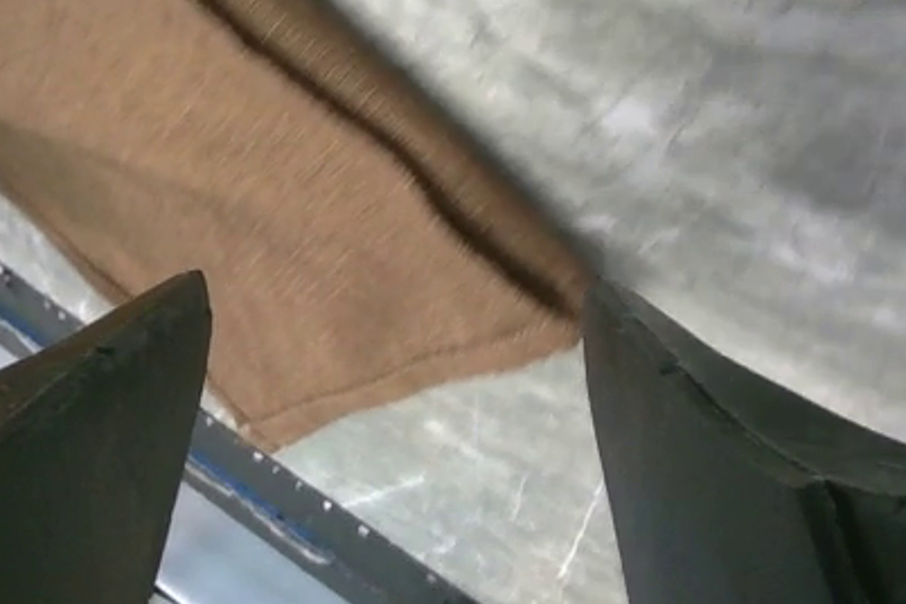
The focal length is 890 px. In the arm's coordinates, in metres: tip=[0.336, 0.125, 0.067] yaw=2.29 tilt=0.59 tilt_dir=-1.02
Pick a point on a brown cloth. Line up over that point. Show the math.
Brown cloth: pixel (61, 12)
Spot straight below the gripper: (543, 124)
Gap right in the picture: about -0.147 m
Gap up in the picture: about -0.020 m (measured in the arm's xy plane; from this camera angle, the point appears above the landing spot)
Picture right, in the arm's axes = (cos(yaw), sin(yaw)) = (cos(2.29), sin(2.29)) = (-0.659, 0.752)
Picture up, in the arm's axes = (-sin(yaw), cos(yaw)) = (-0.752, -0.659)
Move = gap right * picture right + gap up * picture up = -0.147 * (-0.659, 0.752) + (-0.020) * (-0.752, -0.659) = (0.112, -0.097) m
Goal = tip + move = (0.336, 0.125) + (0.112, -0.097) = (0.448, 0.028) m
Length of the move = sqrt(0.112^2 + (-0.097)^2) = 0.148 m
Lined up already (within 0.02 m)? 0.148 >= 0.02, so no
